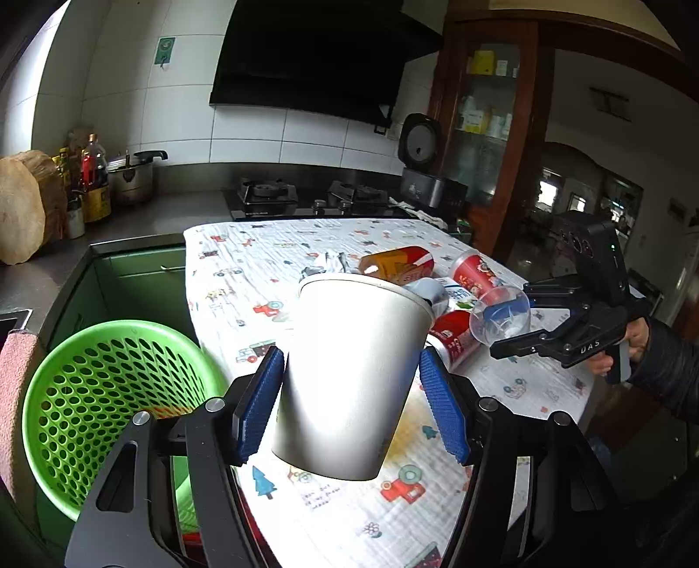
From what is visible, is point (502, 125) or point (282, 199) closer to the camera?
point (282, 199)

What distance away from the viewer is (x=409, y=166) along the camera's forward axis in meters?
1.285

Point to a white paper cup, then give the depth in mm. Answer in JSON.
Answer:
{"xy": [350, 371], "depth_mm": 102}

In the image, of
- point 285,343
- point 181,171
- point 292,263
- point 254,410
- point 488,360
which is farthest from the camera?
point 181,171

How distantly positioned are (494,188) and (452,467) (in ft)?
4.532

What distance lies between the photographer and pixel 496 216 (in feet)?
3.895

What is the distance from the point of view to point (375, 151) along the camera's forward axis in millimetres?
1366

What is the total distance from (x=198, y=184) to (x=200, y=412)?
47.14 inches

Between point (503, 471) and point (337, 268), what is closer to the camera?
point (503, 471)

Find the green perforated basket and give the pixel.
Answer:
[99, 393]

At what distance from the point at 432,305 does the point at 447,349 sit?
10.1 cm

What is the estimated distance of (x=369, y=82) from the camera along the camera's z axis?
1.050m

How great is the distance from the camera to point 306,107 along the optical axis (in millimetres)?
1017

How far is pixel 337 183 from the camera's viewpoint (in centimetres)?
116.6

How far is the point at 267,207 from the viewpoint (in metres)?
0.885

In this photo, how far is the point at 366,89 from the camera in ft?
3.504

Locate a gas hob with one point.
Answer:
(306,197)

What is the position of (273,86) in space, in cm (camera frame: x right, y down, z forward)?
(-33.5, -82.9, 88.7)

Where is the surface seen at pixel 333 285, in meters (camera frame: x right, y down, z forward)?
(-0.008, 0.002, 0.114)

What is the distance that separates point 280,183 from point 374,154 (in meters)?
0.648
